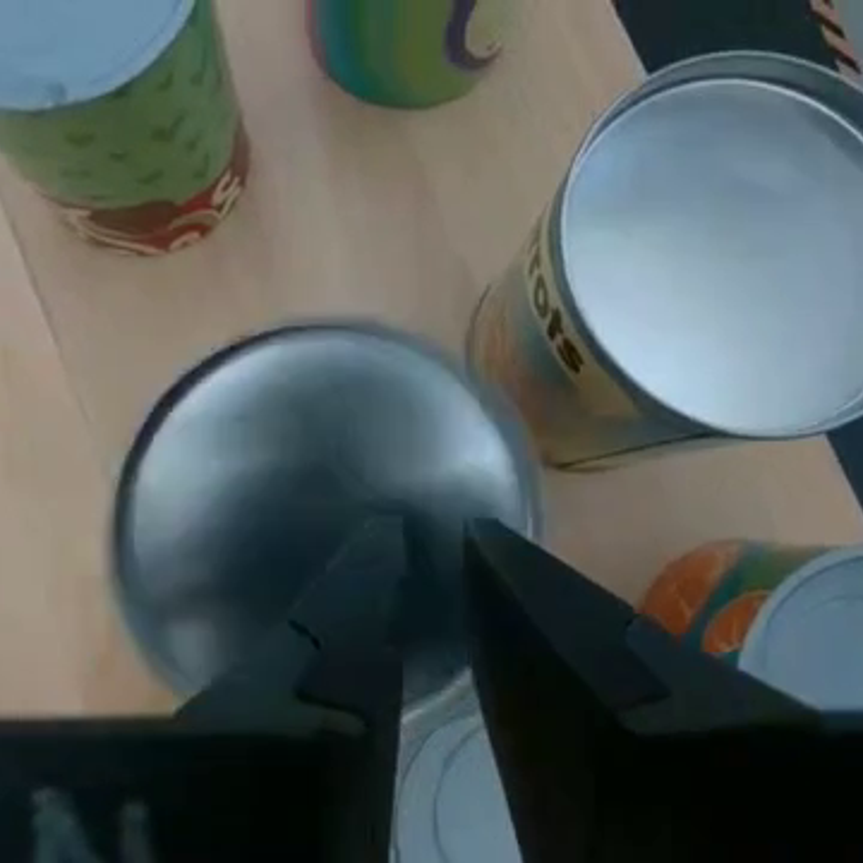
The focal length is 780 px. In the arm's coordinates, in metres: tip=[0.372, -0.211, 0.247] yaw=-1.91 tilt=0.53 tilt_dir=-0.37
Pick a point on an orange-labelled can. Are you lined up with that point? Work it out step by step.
Orange-labelled can: at (845, 636)
Spot straight below the gripper: (374, 562)
Gap right in the picture: about 0.096 m
Gap up in the picture: about -0.017 m
Picture right, in the arm's axes = (cos(yaw), sin(yaw)) = (cos(-1.91), sin(-1.91)) = (-0.333, -0.943)
Picture up, in the arm's axes = (-sin(yaw), cos(yaw)) = (0.943, -0.333)
Move = gap right * picture right + gap up * picture up = 0.096 * (-0.333, -0.943) + (-0.017) * (0.943, -0.333) = (-0.048, -0.085) m
New position = tip + move = (0.372, -0.211) + (-0.048, -0.085) = (0.324, -0.296) m
Length of the move = sqrt((-0.048)^2 + (-0.085)^2) = 0.098 m
Lined up (within 0.02 m)? 0.098 >= 0.02, so no
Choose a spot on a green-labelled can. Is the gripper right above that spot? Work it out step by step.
Green-labelled can: at (89, 97)
Spot straight below the gripper: (374, 562)
Gap right in the picture: about -0.062 m
Gap up in the picture: about 0.085 m
Picture right, in the arm's axes = (cos(yaw), sin(yaw)) = (cos(-1.91), sin(-1.91)) = (-0.333, -0.943)
Picture up, in the arm's axes = (-sin(yaw), cos(yaw)) = (0.943, -0.333)
Move = gap right * picture right + gap up * picture up = -0.062 * (-0.333, -0.943) + 0.085 * (0.943, -0.333) = (0.101, 0.030) m
New position = tip + move = (0.372, -0.211) + (0.101, 0.030) = (0.473, -0.181) m
Length of the move = sqrt(0.101^2 + 0.030^2) = 0.105 m
Lined up (within 0.02 m)? 0.105 >= 0.02, so no
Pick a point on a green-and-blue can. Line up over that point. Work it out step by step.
Green-and-blue can: at (413, 37)
Spot straight below the gripper: (374, 562)
Gap right in the picture: about 0.004 m
Gap up in the picture: about 0.133 m
Picture right, in the arm's axes = (cos(yaw), sin(yaw)) = (cos(-1.91), sin(-1.91)) = (-0.333, -0.943)
Picture up, in the arm's axes = (-sin(yaw), cos(yaw)) = (0.943, -0.333)
Move = gap right * picture right + gap up * picture up = 0.004 * (-0.333, -0.943) + 0.133 * (0.943, -0.333) = (0.124, -0.048) m
New position = tip + move = (0.372, -0.211) + (0.124, -0.048) = (0.496, -0.259) m
Length of the move = sqrt(0.124^2 + (-0.048)^2) = 0.133 m
Lined up already (within 0.02 m)? 0.133 >= 0.02, so no
